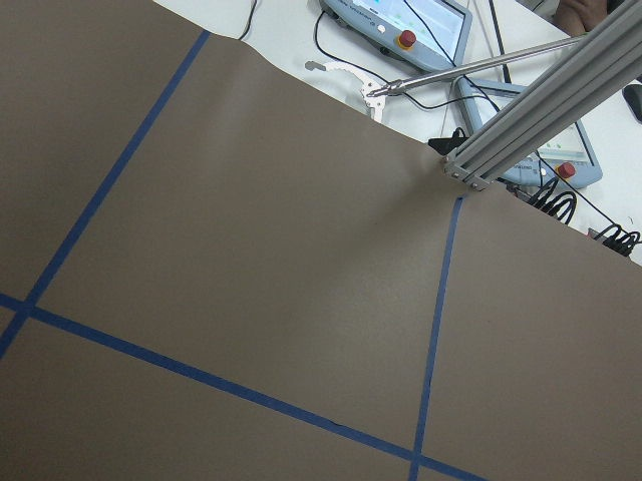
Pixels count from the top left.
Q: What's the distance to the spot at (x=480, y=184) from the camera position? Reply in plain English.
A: Estimated at 0.653 m.
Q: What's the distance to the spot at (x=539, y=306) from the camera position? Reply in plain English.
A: Estimated at 0.632 m.
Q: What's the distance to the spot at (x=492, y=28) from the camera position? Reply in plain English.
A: Estimated at 1.040 m.
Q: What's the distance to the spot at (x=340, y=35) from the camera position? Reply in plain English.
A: Estimated at 0.842 m.
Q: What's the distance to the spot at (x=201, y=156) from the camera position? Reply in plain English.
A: Estimated at 0.524 m.
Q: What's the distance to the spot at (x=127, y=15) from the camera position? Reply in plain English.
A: Estimated at 0.560 m.
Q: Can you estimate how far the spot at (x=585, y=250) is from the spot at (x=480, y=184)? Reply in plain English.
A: It's about 0.211 m.
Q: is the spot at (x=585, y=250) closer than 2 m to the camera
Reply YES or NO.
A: YES
